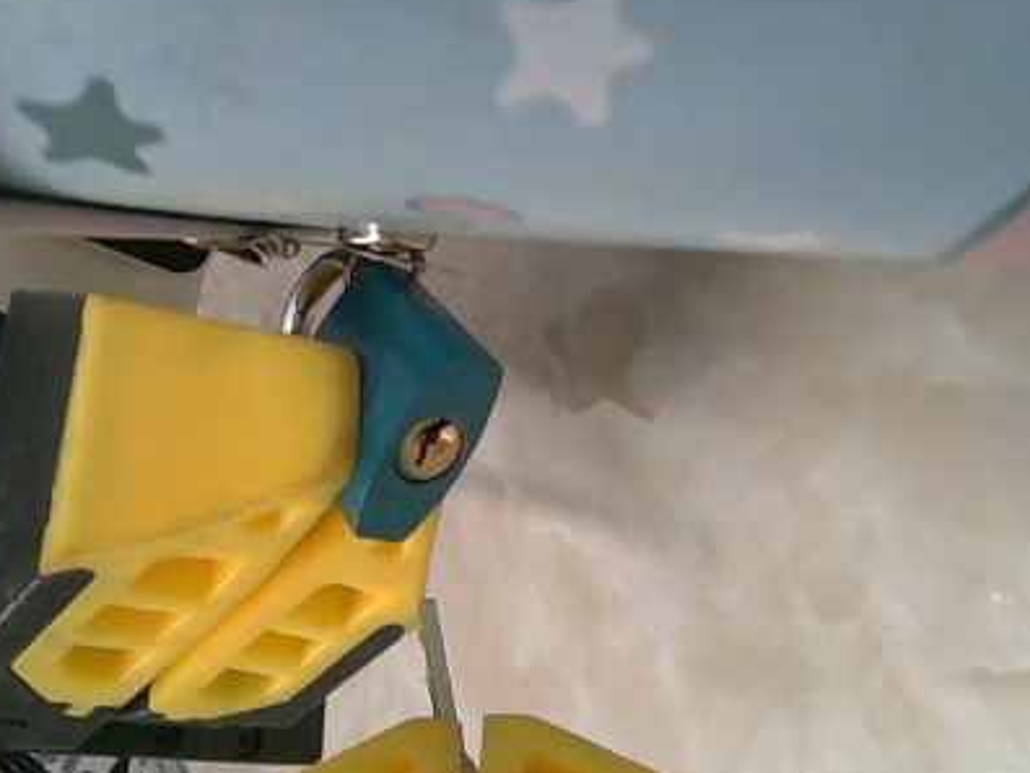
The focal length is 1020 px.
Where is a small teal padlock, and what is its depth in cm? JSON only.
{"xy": [429, 374], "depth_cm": 11.2}
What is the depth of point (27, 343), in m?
0.139
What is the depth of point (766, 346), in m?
0.175
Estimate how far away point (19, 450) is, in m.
0.129
